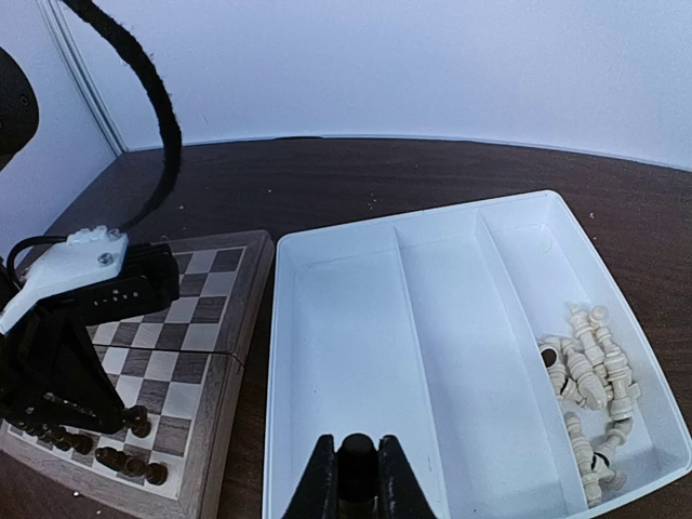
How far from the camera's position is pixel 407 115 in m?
0.505

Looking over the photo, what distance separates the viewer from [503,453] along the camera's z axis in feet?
0.675

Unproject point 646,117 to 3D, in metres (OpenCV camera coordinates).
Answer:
(0.403, -0.190, 0.364)

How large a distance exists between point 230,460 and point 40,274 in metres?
0.189

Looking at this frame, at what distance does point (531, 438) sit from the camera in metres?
0.208

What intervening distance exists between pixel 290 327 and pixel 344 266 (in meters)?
0.081

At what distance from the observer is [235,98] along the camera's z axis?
0.567m

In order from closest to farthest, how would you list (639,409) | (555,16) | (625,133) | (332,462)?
(332,462), (639,409), (555,16), (625,133)

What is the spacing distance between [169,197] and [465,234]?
1.410ft

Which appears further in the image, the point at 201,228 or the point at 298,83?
the point at 298,83

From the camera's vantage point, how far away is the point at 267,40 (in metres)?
0.473

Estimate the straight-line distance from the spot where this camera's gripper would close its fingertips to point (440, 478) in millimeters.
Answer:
141

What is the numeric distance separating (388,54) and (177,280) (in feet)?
1.378

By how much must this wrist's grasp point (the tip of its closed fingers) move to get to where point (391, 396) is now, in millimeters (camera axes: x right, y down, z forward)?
(28, 47, 160)

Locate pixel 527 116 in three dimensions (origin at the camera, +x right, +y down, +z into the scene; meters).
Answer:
(0.242, -0.193, 0.442)

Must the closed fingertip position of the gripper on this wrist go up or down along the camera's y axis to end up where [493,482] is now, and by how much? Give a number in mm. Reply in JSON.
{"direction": "down", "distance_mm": 91}

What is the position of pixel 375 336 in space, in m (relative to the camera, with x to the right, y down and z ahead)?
(0.019, 0.064, 0.289)

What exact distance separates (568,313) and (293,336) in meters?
0.232

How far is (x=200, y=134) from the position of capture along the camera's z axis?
649 millimetres

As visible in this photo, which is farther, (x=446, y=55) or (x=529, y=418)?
(x=446, y=55)

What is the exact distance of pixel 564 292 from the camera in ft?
0.917

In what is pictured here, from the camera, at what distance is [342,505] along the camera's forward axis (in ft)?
0.260

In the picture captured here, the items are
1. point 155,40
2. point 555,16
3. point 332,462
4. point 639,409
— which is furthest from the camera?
point 155,40

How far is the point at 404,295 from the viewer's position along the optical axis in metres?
0.301

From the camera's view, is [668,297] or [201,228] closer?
[668,297]

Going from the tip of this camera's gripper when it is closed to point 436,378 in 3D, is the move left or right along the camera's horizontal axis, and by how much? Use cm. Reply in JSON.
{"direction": "right", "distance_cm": 6.0}

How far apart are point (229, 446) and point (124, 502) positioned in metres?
0.098
